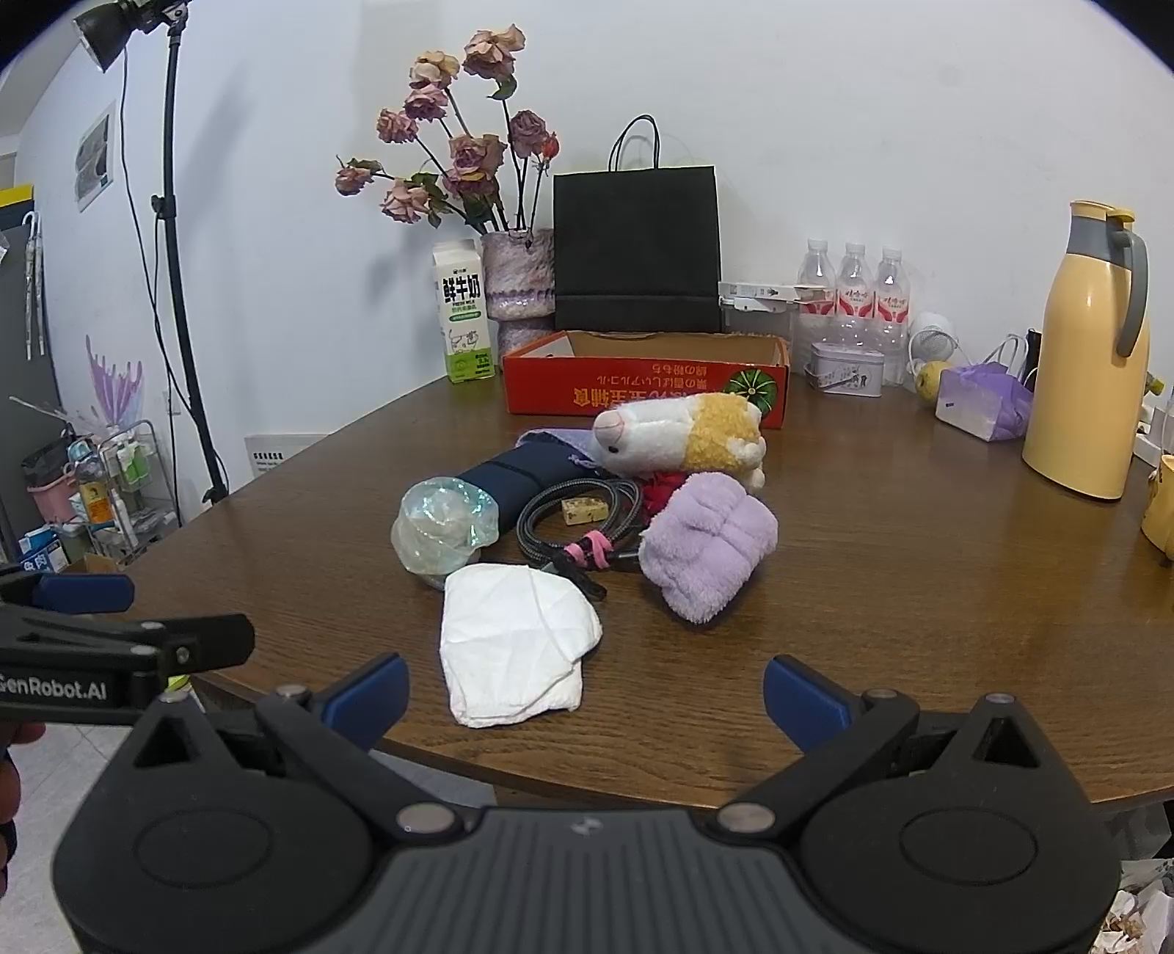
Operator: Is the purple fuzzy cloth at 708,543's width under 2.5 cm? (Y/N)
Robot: N
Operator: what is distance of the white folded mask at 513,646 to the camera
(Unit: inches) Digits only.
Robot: 10.3
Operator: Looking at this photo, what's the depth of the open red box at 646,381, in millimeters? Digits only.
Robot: 583
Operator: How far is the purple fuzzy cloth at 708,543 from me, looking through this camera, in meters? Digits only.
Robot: 0.269
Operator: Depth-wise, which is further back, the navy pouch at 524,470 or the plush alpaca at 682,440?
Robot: navy pouch
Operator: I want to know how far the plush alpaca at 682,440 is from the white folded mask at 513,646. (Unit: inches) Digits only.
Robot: 6.9
